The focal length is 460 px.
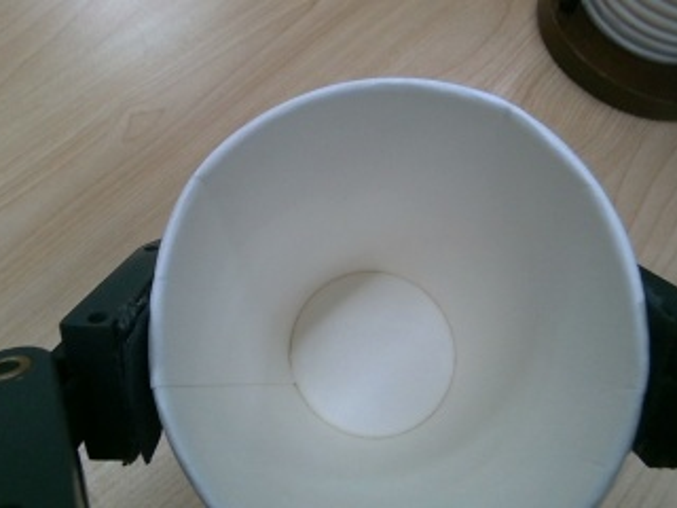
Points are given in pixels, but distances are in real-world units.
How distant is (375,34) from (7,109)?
0.164 meters

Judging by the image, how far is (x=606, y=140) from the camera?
0.201 m

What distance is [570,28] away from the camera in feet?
0.681

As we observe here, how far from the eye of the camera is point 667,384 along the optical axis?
69mm

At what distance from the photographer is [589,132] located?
7.96 inches

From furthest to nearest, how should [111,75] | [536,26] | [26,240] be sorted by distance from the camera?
[536,26], [111,75], [26,240]

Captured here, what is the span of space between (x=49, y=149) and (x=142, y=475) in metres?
0.132

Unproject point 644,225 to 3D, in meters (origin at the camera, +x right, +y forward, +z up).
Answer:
(0.123, 0.188, 0.011)

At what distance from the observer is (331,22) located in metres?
0.215

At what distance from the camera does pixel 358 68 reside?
206 millimetres

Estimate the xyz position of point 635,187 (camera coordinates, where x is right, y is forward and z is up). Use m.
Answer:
(0.123, 0.194, 0.028)

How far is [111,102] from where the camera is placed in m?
0.192

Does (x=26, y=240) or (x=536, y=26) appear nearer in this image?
(x=26, y=240)

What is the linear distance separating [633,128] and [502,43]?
6.9 centimetres

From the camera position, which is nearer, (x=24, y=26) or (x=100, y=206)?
(x=100, y=206)

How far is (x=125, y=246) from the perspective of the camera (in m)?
0.171

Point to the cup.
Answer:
[396, 318]

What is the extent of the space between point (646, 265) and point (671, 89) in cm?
7.9
